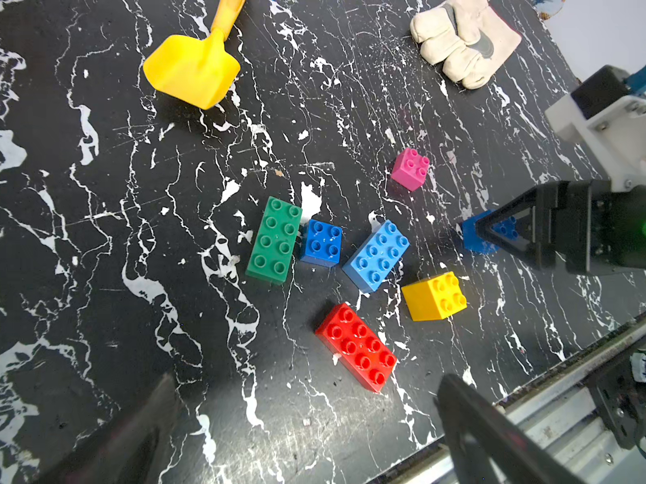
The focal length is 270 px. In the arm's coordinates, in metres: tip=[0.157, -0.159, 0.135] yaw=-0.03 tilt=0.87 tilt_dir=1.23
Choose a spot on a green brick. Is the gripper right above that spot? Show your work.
Green brick: pixel (267, 266)
Where the gripper would land: (252, 363)
Gap right in the image ≈ 0.004 m
Gap up in the image ≈ 0.067 m
Image right, in the arm's axes = (cos(yaw), sin(yaw)) = (cos(-0.03), sin(-0.03)) = (1.000, -0.030)
Image up, in the arm's axes = (-sin(yaw), cos(yaw)) = (0.030, 1.000)
Move = gap right × image right + gap up × image up = 0.004 × (1.000, -0.030) + 0.067 × (0.030, 1.000) = (0.006, 0.067) m
Goal = tip + move = (0.157, -0.159) + (0.006, 0.067) = (0.163, -0.092) m
Length of the move = √(0.006² + 0.067²) = 0.067 m
Lined up (within 0.02 m)? 0.067 ≥ 0.02, so no
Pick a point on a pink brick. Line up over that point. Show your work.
Pink brick: pixel (410, 168)
Where the gripper would land: (252, 363)
Gap right in the image ≈ 0.151 m
Gap up in the image ≈ 0.178 m
Image right, in the arm's axes = (cos(yaw), sin(yaw)) = (cos(-0.03), sin(-0.03)) = (1.000, -0.030)
Image up, in the arm's axes = (-sin(yaw), cos(yaw)) = (0.030, 1.000)
Move = gap right × image right + gap up × image up = 0.151 × (1.000, -0.030) + 0.178 × (0.030, 1.000) = (0.156, 0.173) m
Goal = tip + move = (0.157, -0.159) + (0.156, 0.173) = (0.313, 0.014) m
Length of the move = √(0.156² + 0.173²) = 0.233 m
Already lined up (within 0.02 m)? 0.233 ≥ 0.02, so no
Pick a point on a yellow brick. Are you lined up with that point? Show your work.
Yellow brick: pixel (434, 298)
Where the gripper would land: (252, 363)
Gap right in the image ≈ 0.147 m
Gap up in the image ≈ 0.047 m
Image right, in the arm's axes = (cos(yaw), sin(yaw)) = (cos(-0.03), sin(-0.03)) = (1.000, -0.030)
Image up, in the arm's axes = (-sin(yaw), cos(yaw)) = (0.030, 1.000)
Move = gap right × image right + gap up × image up = 0.147 × (1.000, -0.030) + 0.047 × (0.030, 1.000) = (0.148, 0.043) m
Goal = tip + move = (0.157, -0.159) + (0.148, 0.043) = (0.305, -0.116) m
Length of the move = √(0.148² + 0.043²) = 0.154 m
Lined up (within 0.02 m)? 0.154 ≥ 0.02, so no
